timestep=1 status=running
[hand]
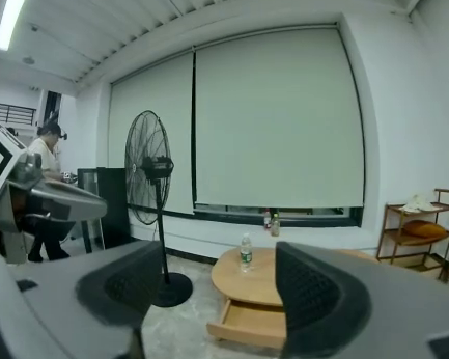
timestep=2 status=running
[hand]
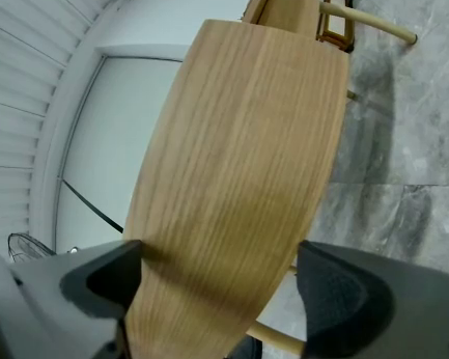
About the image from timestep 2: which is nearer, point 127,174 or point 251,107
Point 251,107

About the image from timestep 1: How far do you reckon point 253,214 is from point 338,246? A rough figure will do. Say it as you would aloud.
Ninety-nine centimetres

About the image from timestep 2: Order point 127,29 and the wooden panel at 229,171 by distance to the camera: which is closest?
The wooden panel at 229,171

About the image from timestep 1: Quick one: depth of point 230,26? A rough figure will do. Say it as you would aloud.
One hundred thirty-three centimetres

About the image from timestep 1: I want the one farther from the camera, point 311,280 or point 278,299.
Point 278,299

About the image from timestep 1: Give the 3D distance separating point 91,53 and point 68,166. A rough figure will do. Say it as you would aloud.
Two hundred forty-eight centimetres

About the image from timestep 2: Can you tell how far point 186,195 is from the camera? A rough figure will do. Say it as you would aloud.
Eight centimetres

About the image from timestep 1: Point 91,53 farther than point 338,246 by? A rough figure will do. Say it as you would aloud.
Forty-six centimetres

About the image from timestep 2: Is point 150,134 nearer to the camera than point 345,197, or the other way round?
Point 345,197

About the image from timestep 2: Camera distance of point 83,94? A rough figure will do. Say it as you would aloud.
One hundred forty-four centimetres

